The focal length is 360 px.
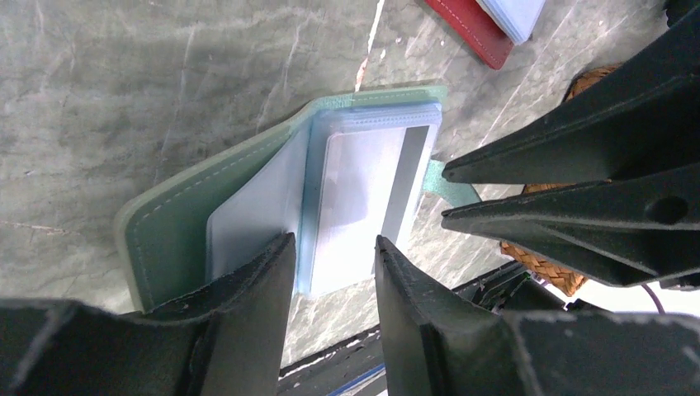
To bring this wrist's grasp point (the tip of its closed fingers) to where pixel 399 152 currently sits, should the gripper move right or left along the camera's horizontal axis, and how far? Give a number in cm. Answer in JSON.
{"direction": "right", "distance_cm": 2.8}

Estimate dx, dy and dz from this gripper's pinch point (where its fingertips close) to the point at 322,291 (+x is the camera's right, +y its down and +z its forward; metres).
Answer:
(-0.007, 0.028, 0.026)

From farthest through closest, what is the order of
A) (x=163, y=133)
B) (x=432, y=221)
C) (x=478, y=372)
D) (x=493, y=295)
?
(x=493, y=295) → (x=432, y=221) → (x=163, y=133) → (x=478, y=372)

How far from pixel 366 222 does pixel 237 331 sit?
0.10 m

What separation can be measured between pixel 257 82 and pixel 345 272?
0.10 m

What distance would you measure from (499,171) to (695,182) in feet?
0.23

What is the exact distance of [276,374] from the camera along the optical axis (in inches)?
4.30

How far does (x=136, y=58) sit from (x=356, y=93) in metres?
0.08

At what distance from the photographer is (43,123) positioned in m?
0.09

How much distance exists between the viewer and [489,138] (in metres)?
0.24

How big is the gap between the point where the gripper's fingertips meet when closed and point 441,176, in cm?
7.0

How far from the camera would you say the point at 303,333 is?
22.0 centimetres

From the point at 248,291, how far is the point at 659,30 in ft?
1.45

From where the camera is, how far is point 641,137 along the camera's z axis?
0.419ft

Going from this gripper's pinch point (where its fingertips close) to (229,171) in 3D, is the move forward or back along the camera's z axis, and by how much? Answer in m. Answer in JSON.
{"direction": "back", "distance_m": 0.034}

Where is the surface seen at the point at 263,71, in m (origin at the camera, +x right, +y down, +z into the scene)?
(-0.028, -0.042, 0.117)

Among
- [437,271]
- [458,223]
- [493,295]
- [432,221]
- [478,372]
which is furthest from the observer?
[493,295]

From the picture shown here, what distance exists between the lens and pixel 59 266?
0.357 ft

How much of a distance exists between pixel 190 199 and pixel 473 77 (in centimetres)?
15.7

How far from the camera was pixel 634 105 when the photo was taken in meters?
0.11

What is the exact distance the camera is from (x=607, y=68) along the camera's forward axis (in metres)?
0.28

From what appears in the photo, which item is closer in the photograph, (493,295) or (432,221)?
(432,221)

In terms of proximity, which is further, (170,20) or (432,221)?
(432,221)

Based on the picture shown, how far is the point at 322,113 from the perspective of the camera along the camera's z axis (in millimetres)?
133

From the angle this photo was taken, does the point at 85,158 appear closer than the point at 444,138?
Yes

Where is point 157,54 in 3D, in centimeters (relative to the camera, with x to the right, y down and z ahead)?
(-5.2, -4.0, 9.6)

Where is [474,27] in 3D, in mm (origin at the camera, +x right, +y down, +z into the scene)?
(57, -78, 160)
